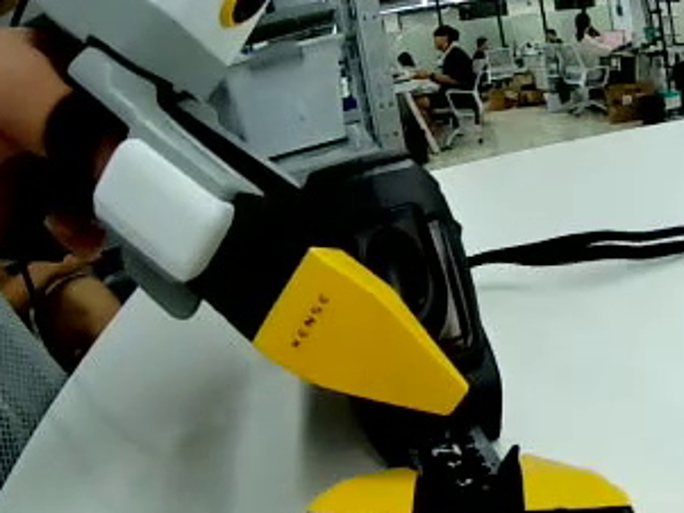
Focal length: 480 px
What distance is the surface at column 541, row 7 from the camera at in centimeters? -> 473.1 centimetres.
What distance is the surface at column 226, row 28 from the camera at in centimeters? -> 15.2 centimetres.
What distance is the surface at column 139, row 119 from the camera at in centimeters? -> 10.9 centimetres.
